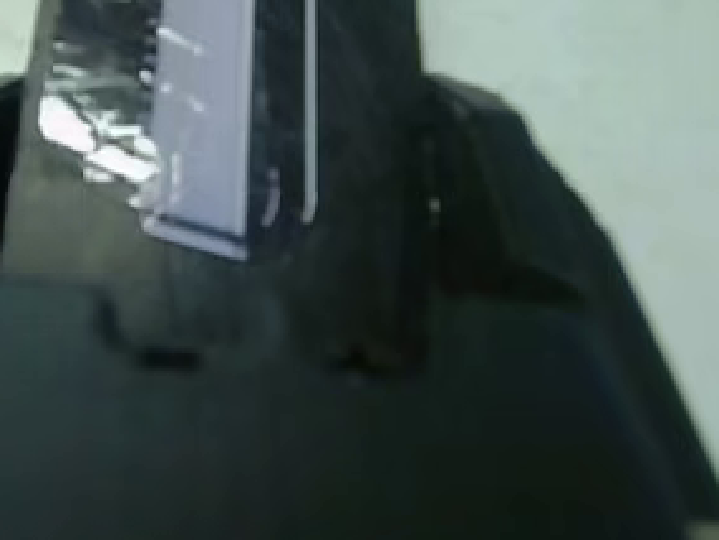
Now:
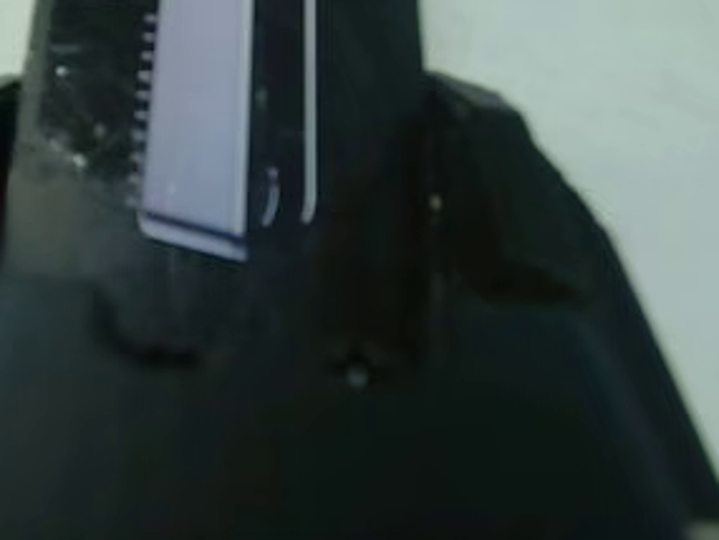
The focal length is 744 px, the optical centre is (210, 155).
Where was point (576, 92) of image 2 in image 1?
out of view
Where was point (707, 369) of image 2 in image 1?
out of view
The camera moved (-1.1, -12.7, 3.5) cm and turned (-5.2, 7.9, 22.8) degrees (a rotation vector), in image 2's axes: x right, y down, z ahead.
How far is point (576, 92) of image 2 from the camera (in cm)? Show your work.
Match in image 1: out of view, so can't triangulate
Estimated depth ≈ 17.0 cm
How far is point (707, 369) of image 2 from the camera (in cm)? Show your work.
Match in image 1: out of view, so can't triangulate
Estimated depth ≈ 14.8 cm
